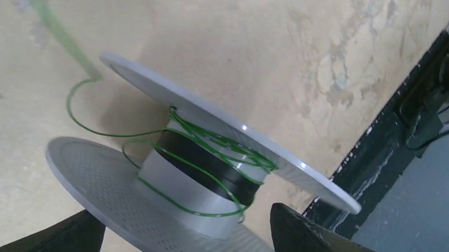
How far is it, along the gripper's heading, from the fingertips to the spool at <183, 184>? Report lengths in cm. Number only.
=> 2.3
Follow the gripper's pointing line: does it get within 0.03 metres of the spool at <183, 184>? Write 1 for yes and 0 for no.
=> 1
